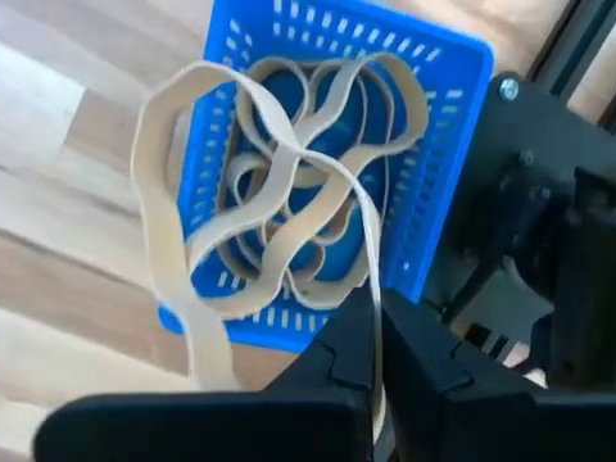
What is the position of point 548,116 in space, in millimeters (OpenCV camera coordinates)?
(126, -60, 207)

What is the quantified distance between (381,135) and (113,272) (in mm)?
167

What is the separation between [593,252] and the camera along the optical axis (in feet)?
0.330

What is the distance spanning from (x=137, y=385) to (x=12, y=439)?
0.265 feet

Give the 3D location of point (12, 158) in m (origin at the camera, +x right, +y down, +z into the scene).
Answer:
(-0.150, -0.037, 0.222)

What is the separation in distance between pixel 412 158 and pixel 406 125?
0.70 inches

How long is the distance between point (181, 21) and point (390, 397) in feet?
0.664

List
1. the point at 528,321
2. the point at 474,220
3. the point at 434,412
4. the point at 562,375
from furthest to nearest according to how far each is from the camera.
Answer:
the point at 528,321, the point at 474,220, the point at 562,375, the point at 434,412

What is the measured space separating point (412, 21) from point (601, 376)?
0.465 feet

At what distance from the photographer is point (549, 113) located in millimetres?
207

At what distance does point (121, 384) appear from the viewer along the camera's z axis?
0.259 m

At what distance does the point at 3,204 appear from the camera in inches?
8.98

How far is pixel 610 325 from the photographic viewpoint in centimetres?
9.7

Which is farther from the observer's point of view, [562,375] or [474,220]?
[474,220]

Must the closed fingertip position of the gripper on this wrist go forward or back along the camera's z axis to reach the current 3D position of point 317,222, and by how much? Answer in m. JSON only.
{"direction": "forward", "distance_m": 0.082}

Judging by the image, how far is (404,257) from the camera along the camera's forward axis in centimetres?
20.6

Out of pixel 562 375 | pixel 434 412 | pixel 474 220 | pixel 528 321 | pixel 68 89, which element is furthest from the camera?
pixel 528 321

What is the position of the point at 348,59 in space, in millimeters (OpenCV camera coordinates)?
(20, -83, 200)

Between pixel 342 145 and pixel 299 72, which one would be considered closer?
pixel 299 72

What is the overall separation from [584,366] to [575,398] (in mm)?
91

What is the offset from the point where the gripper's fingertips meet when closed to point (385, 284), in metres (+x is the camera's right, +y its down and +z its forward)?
(0.023, 0.010, 0.114)

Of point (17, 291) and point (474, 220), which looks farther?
point (17, 291)

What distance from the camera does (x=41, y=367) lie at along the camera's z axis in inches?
9.94

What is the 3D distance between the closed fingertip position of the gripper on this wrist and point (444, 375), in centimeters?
4.7

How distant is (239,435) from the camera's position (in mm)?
36

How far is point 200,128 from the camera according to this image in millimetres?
173

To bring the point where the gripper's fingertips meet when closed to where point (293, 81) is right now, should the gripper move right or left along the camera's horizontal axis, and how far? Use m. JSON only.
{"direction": "left", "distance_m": 0.027}
